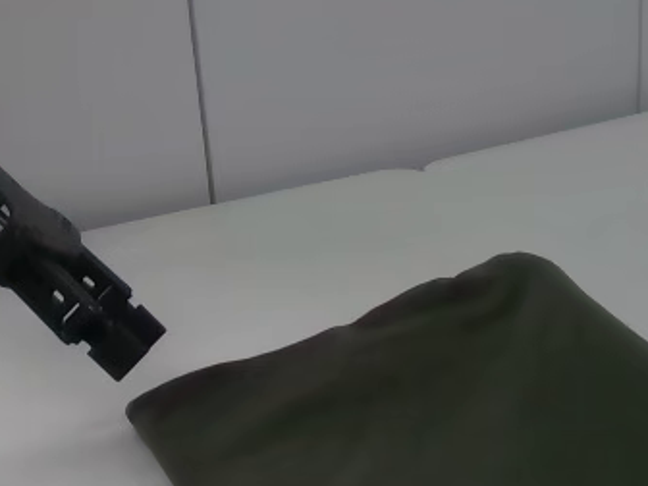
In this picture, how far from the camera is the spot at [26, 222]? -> Approximately 0.466 m.
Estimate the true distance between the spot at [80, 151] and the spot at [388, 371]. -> Approximately 0.359 m.
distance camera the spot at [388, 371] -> Approximately 0.561 m.
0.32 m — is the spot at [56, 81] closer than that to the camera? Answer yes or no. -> No.
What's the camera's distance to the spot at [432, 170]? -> Approximately 0.891 m.
